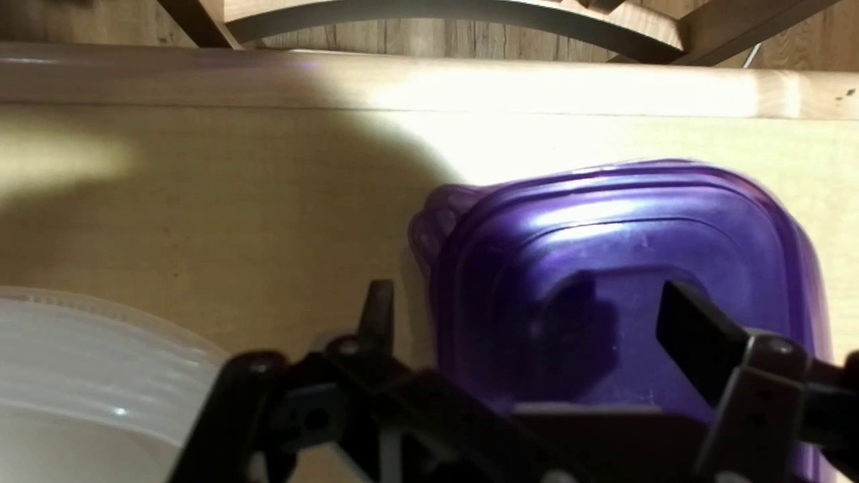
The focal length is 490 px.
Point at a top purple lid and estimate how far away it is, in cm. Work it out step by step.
Location: (637, 315)
Opposite edges: (434, 321), (819, 272)
Size in the image = √((819 - 434)² + (321 - 272)²) = 388 px
Real size ≈ 17.9 cm
Distance = focal length × real size / size in the image = 490 × 17.9 / 388 = 22.6 cm
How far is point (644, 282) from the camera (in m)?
0.21
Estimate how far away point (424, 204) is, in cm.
22.8
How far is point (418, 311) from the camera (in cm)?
23.7
